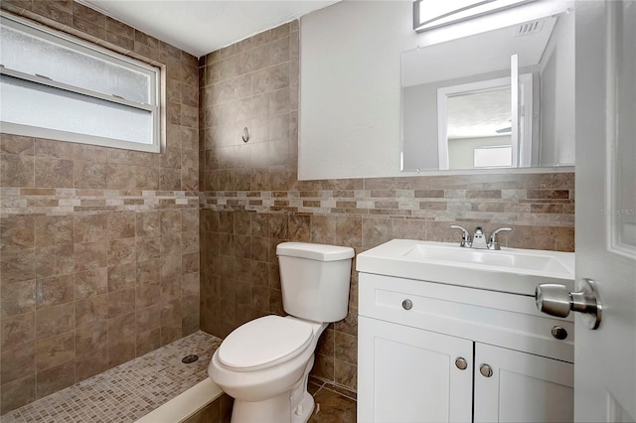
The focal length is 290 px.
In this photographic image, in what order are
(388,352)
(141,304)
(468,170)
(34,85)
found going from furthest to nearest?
(141,304), (34,85), (468,170), (388,352)

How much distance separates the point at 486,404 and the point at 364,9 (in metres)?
1.85

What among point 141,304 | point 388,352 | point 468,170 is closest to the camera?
point 388,352

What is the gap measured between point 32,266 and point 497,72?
2.52 metres

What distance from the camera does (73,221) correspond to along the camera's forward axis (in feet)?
5.58

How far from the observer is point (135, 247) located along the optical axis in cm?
198

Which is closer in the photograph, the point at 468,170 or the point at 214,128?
the point at 468,170

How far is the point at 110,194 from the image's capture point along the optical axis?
186 cm

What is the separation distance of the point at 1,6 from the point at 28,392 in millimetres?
2020

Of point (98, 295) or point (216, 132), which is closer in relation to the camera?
point (98, 295)

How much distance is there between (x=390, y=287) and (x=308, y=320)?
0.67 meters

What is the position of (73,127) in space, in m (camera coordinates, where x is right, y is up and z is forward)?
(-1.47, 0.51, 1.73)

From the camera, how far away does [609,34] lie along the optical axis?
40cm

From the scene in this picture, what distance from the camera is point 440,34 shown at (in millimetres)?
1407

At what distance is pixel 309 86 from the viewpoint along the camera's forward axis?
70.3 inches

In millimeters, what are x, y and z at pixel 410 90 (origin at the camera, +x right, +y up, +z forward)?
(474, 617, 1473)

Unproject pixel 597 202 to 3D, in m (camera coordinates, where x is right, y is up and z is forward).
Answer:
(0.42, 0.01, 0.43)

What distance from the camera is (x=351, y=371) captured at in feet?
5.39

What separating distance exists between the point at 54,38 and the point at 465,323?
8.32ft

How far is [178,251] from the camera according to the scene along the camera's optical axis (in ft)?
7.33

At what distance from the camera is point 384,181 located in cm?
155

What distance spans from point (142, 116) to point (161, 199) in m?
0.61

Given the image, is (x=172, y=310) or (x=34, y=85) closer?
(x=34, y=85)
